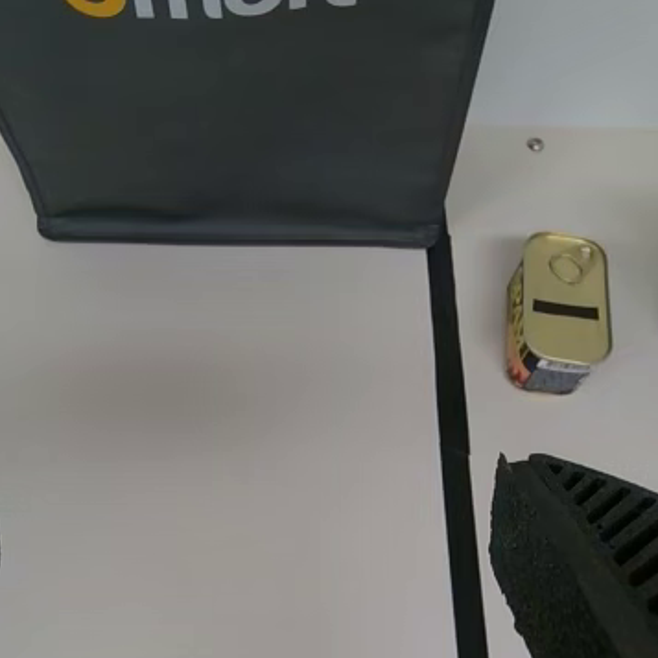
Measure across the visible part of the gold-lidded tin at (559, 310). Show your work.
Real span ≈ 10.7 cm
Opposite edges: (559, 235), (559, 393)
Apparent span = 393 − 235 = 158 px
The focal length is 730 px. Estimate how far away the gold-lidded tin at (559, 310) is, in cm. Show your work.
Distance from the camera = focal length × real span ÷ apparent span = 730 × 10.7 ÷ 158 = 49.4 cm
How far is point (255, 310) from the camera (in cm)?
51.3
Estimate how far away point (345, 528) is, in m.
0.448
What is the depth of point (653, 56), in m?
0.537
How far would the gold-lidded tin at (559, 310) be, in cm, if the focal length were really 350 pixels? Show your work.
Distance from the camera = focal length × real span ÷ apparent span = 350 × 10.7 ÷ 158 = 23.7 cm
